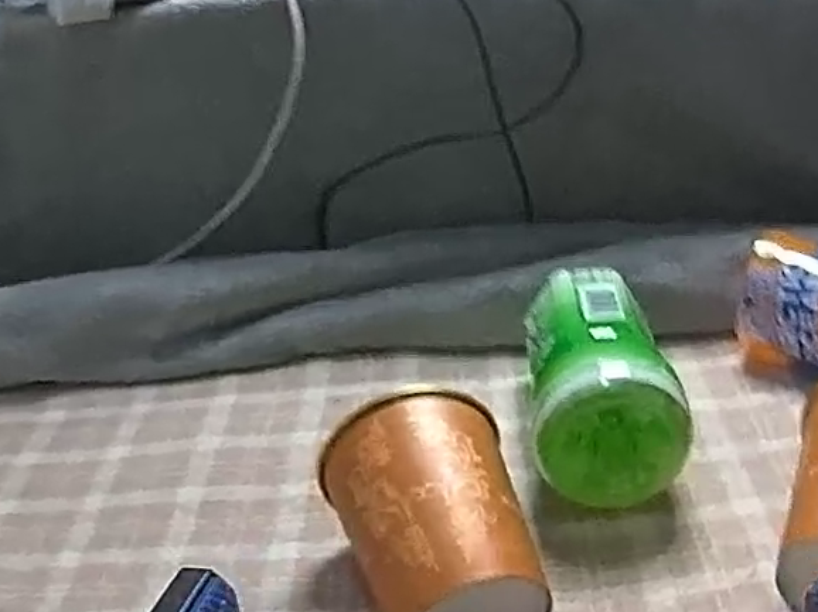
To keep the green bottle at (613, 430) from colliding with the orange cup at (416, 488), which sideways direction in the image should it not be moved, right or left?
left
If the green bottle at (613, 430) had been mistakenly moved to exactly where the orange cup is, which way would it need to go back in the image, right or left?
right
